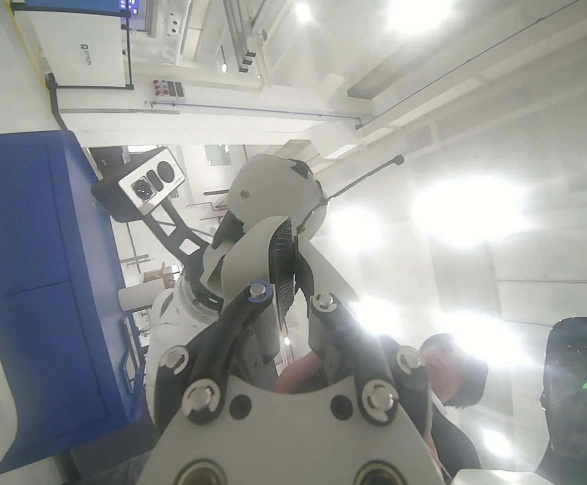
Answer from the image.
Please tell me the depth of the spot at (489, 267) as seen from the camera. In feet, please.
14.2
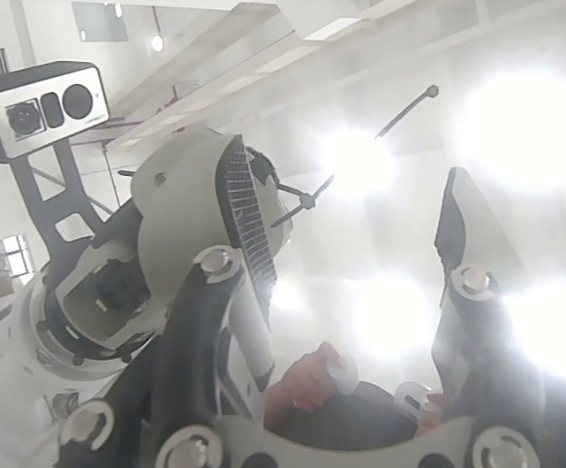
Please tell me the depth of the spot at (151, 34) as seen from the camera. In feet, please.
24.6
